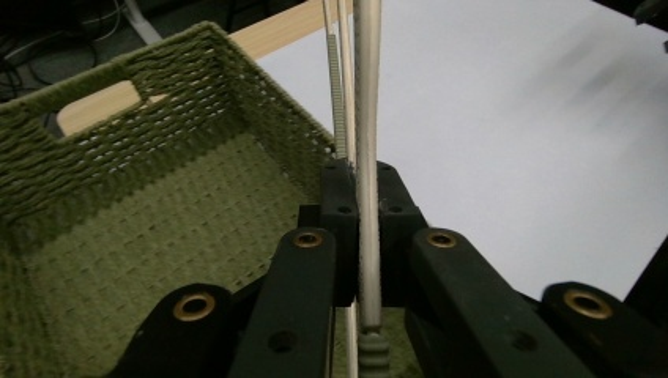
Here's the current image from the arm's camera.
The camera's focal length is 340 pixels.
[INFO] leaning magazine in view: N
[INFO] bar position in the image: (366, 156)
